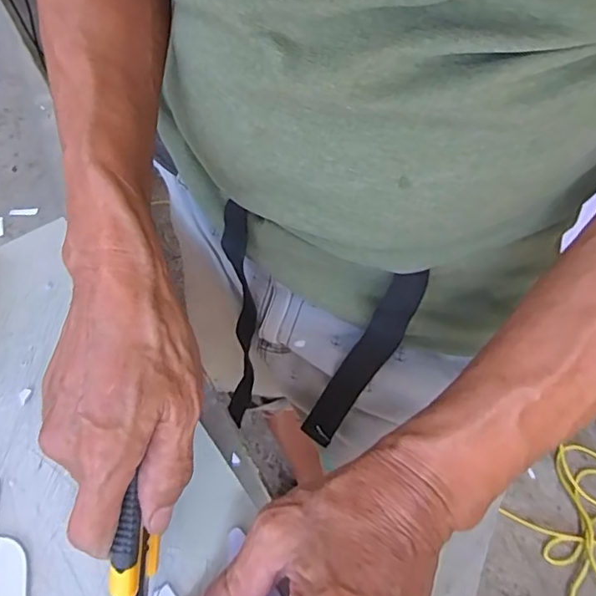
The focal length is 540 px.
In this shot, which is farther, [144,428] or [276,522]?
[276,522]

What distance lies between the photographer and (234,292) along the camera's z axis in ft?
1.501

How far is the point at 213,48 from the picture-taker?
255 millimetres

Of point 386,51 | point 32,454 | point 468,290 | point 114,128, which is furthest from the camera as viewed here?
point 468,290

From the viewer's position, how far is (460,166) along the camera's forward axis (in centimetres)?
24.9

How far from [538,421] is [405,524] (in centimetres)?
7.6

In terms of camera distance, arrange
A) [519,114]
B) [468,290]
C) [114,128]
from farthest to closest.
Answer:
[468,290] → [114,128] → [519,114]

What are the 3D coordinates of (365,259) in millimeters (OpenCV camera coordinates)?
(39, -25, 322)

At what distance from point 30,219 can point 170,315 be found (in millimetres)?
270

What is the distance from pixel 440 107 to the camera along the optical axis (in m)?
0.219

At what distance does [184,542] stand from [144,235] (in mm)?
167

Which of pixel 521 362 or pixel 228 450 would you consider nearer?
pixel 521 362

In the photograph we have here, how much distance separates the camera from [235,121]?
0.265 m

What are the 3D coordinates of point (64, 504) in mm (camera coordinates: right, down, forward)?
(-133, 114, 311)

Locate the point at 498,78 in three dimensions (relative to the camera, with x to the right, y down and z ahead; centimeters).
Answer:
(8.0, -8.9, 21.4)

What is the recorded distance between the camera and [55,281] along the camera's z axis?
0.402m

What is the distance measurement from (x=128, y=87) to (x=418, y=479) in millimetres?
246

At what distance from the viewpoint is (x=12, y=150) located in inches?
19.67

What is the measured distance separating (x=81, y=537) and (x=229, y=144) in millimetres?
203

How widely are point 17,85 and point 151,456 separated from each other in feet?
1.752

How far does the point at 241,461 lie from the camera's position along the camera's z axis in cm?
33.4

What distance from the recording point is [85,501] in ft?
0.801

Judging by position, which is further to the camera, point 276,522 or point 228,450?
point 228,450
